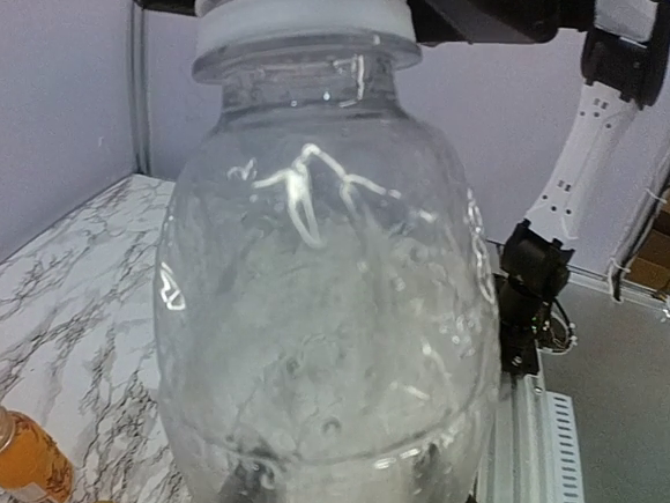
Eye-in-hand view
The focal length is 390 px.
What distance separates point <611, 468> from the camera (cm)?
31.5 cm
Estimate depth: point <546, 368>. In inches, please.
17.4 in
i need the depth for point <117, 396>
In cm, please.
33.7 cm
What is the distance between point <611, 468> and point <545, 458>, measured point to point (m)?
0.093 m
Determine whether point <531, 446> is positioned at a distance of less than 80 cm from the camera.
yes
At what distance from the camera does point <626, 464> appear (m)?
0.318 m
